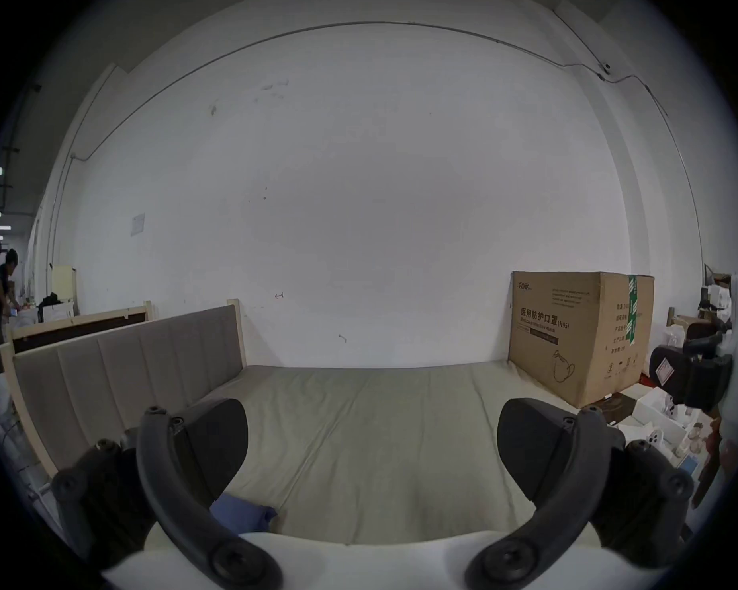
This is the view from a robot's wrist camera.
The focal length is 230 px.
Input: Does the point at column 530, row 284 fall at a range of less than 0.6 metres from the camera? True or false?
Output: False
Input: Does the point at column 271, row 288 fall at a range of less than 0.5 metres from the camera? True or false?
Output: False
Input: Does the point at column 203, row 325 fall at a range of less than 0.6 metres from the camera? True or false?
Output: False
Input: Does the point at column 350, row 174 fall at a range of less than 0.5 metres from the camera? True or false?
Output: False
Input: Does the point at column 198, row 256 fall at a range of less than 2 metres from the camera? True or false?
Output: True
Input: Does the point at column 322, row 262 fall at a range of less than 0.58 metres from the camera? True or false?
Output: False
